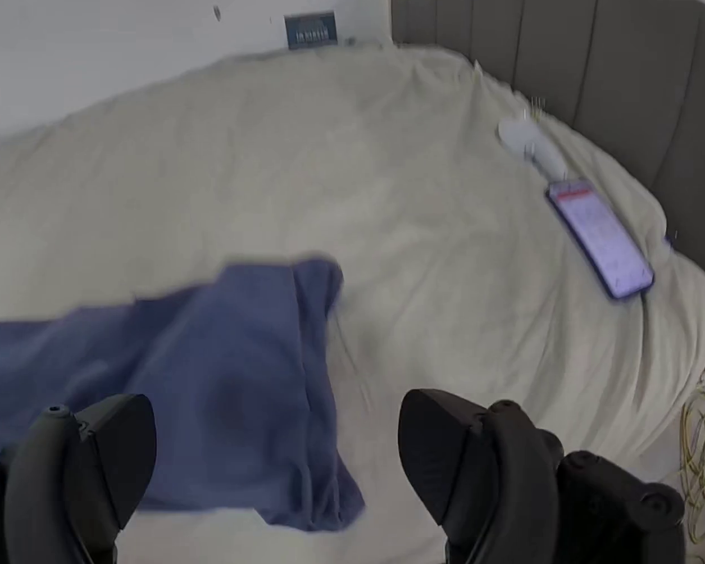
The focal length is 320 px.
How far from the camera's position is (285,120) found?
1.467 feet

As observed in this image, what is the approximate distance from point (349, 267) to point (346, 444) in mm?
150

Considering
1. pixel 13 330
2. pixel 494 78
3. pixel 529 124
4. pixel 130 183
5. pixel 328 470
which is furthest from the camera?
pixel 494 78

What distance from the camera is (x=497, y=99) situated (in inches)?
18.59

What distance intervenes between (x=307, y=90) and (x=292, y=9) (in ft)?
2.047

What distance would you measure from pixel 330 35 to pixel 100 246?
3.501ft

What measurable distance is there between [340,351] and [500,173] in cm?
30.3

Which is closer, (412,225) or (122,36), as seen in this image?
(412,225)

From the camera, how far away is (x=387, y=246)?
301mm

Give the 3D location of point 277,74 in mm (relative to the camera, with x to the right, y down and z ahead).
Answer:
(-154, -475, 615)

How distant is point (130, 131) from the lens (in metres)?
0.475

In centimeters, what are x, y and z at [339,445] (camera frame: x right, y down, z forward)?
(-0.5, 11.0, 20.0)

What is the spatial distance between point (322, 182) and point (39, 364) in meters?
0.350

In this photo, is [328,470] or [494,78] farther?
[494,78]

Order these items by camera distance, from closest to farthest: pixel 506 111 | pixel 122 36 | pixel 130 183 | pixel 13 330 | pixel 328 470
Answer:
1. pixel 328 470
2. pixel 13 330
3. pixel 130 183
4. pixel 506 111
5. pixel 122 36

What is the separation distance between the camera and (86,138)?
486 millimetres

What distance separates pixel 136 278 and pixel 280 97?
1.422 feet

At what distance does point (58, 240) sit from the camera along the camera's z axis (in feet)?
0.950

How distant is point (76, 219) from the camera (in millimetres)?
314

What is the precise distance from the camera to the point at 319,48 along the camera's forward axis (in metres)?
0.865

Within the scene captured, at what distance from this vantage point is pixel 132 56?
0.715m

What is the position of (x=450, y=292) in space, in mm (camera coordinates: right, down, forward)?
(85, 10, 272)

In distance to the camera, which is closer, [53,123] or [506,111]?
[506,111]
